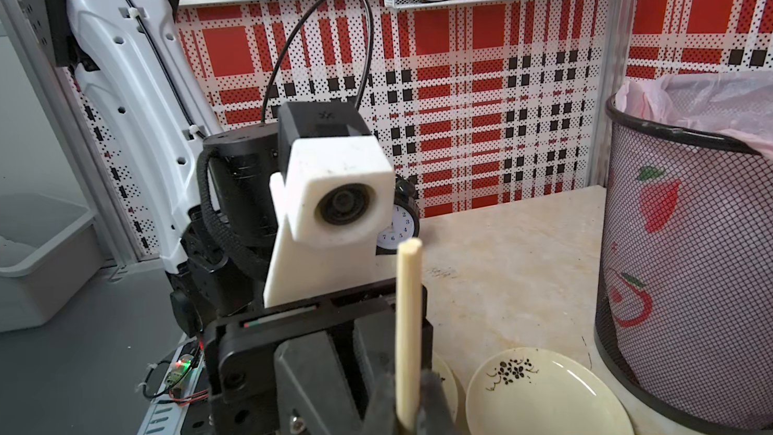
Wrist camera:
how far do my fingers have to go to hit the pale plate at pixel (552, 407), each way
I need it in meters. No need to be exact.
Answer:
Right by 0.15 m, then down by 0.25 m, then forward by 0.18 m.
